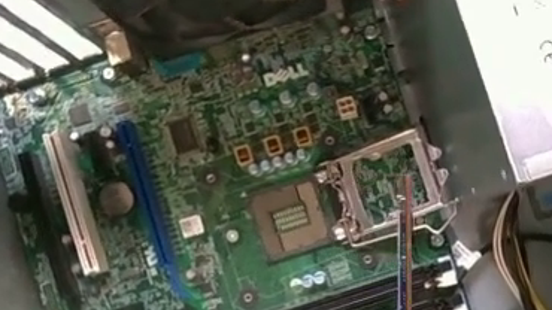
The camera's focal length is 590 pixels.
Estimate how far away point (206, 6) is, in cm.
26.5
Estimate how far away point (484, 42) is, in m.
0.213
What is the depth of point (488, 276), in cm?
36.3
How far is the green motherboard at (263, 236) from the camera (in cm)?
35.1
